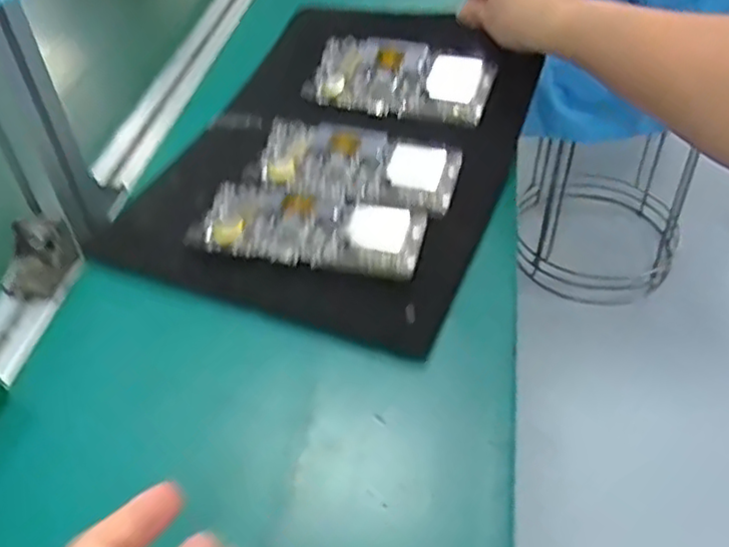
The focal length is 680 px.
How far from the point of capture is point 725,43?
1.286 feet

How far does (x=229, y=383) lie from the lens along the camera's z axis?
1.295ft

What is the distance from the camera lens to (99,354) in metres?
0.412

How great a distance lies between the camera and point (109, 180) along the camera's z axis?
21.08 inches

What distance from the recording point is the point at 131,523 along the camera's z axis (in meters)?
0.254

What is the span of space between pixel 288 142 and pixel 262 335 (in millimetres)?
180

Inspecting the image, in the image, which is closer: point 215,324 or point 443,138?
point 215,324

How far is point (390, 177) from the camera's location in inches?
20.04

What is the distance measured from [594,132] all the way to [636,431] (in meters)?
0.824

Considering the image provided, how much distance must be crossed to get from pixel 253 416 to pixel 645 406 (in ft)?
4.522

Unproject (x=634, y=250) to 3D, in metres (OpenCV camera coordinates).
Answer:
(0.555, -0.046, 1.407)

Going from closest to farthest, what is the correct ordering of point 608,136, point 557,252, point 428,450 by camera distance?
point 428,450
point 608,136
point 557,252

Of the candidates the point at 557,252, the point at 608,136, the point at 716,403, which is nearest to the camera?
the point at 608,136

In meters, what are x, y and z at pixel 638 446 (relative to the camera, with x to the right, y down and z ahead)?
(0.635, 0.401, 1.584)

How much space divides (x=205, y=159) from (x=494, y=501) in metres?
0.337

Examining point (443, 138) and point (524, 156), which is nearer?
point (443, 138)

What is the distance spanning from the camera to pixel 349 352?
1.343 feet

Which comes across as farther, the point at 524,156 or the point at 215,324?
the point at 524,156

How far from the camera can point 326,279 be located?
43.4cm

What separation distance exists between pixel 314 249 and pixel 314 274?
1.9cm

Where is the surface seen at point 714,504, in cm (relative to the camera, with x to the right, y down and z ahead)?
(79.1, 52.2, 154.3)

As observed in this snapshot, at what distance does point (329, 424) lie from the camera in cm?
38.4

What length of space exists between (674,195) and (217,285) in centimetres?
118.9
